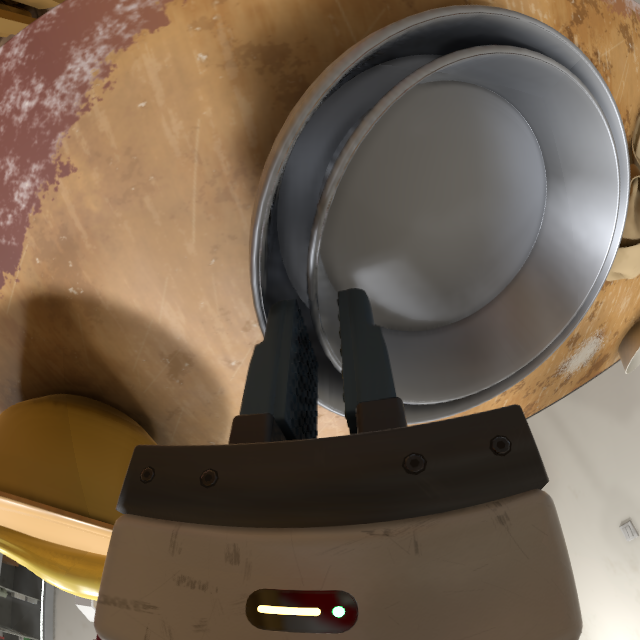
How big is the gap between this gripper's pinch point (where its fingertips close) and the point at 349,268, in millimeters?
63

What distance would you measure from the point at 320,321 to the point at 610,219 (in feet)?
0.617

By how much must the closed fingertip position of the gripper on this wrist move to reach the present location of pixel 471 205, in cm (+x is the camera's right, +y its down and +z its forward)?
(8.8, -7.3, 4.3)

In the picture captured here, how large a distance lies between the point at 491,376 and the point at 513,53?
0.616 feet

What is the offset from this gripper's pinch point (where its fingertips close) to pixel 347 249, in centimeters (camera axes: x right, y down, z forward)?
(1.2, -4.3, 4.4)

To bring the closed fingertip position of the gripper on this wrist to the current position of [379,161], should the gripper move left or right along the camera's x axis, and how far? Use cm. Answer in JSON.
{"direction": "right", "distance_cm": 2.7}

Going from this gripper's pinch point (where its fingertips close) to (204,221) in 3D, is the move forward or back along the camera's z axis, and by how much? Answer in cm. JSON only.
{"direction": "forward", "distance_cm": 3.0}

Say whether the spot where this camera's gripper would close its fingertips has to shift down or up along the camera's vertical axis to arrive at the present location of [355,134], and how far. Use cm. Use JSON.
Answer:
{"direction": "up", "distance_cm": 6.2}

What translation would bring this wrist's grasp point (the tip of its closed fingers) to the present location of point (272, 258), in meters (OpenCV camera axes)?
(-0.024, -0.032, 0.011)

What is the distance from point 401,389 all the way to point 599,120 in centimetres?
18.6

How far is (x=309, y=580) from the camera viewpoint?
0.043 m

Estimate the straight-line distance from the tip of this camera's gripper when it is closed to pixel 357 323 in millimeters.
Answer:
32

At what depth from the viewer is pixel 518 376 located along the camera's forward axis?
0.653 ft

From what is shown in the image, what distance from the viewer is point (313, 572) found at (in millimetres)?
44

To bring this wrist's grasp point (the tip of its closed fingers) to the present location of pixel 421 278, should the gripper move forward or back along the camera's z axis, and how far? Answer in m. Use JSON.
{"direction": "forward", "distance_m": 0.067}

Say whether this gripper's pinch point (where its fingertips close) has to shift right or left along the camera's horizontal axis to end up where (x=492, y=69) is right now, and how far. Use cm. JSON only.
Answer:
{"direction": "right", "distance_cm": 7.3}

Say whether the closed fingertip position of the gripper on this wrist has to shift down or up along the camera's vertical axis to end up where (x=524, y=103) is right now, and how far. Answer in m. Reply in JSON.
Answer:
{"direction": "up", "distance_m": 0.124}

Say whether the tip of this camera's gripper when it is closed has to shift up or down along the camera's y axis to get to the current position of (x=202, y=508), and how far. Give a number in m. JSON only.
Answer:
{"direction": "down", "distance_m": 0.035}

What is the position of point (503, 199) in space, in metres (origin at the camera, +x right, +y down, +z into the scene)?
(0.116, -0.076, 0.175)

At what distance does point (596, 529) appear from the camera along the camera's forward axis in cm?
88.9
